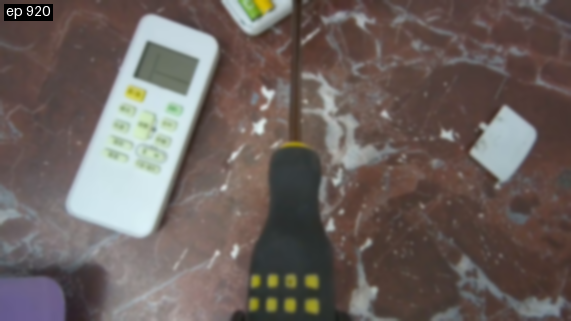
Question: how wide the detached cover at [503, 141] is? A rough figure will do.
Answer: 38mm

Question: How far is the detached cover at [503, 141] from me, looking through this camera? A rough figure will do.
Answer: 224mm

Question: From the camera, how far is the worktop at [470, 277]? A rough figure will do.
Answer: 214mm

